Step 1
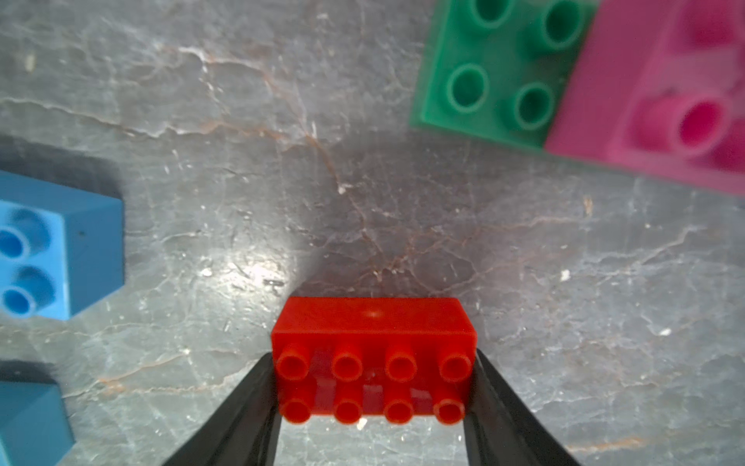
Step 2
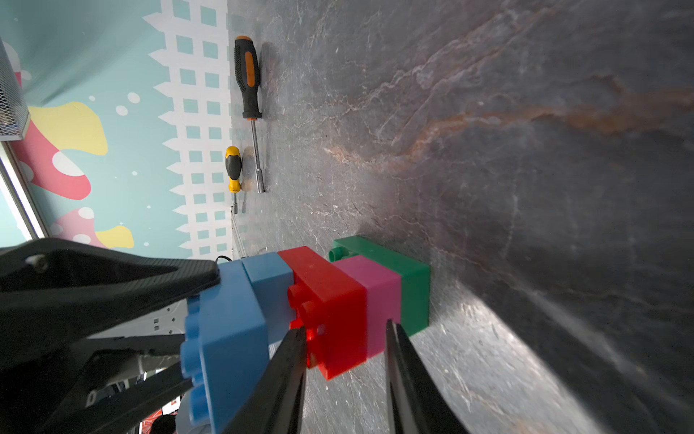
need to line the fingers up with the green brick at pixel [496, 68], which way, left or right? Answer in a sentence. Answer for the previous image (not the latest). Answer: For alignment with the green brick at pixel [496, 68], the direction of travel is right.
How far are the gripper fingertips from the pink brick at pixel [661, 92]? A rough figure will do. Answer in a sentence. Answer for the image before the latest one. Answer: The distance separating the pink brick at pixel [661, 92] from the fingertips is 0.10 m.
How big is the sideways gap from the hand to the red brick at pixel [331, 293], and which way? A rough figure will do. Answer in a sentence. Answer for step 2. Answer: Laterally, the red brick at pixel [331, 293] lies away from the gripper tips by 0.01 m left.
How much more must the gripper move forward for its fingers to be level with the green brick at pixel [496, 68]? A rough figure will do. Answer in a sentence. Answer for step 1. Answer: Depth-wise, along the approach, the green brick at pixel [496, 68] lies in front of the fingers by 0.01 m.
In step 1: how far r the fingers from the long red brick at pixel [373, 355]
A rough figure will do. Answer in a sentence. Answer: Measured at the fingertips, my distance to the long red brick at pixel [373, 355] is 0.02 m.
